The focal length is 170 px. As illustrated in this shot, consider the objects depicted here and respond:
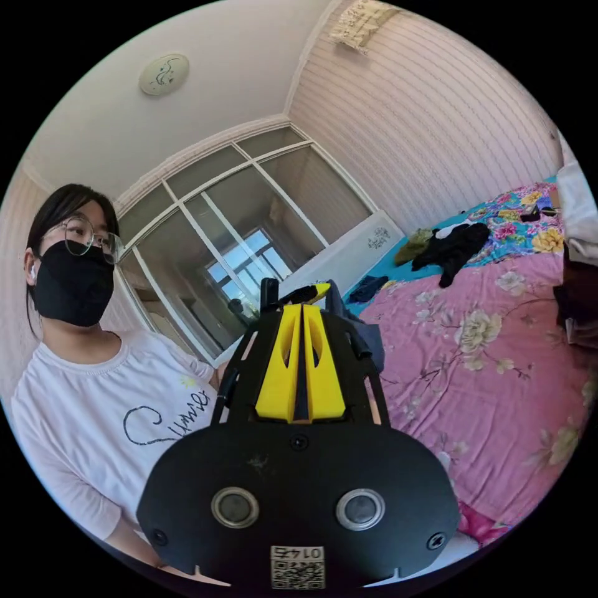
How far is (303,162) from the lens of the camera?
1929mm

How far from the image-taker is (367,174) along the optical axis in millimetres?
1758

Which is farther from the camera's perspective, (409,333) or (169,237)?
(169,237)

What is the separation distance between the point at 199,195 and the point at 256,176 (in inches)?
27.62

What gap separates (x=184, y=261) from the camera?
154.9 cm

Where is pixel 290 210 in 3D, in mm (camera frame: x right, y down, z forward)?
(-93, -1090, 1843)

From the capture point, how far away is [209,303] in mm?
1658

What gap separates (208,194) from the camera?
1.56 metres

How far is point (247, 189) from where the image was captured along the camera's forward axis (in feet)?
5.55

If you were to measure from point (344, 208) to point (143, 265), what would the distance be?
8.118 feet

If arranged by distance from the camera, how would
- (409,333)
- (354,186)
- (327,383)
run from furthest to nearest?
1. (354,186)
2. (409,333)
3. (327,383)

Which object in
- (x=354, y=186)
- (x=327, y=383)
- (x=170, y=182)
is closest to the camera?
(x=327, y=383)

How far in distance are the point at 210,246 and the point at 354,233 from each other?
1562 mm

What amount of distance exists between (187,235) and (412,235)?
88.16 inches

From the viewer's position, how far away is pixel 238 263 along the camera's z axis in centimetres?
167.0

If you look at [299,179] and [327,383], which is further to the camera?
[299,179]

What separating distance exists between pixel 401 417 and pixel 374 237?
1953 millimetres

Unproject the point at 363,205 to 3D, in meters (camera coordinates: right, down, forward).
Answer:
(0.906, -1.379, 2.112)

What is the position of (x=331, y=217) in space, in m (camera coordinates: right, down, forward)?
(0.406, -1.088, 2.006)

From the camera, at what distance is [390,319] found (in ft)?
2.77

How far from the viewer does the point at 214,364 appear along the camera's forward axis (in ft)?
5.07

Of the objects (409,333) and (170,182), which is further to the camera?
(170,182)

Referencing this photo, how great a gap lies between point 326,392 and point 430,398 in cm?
51.8
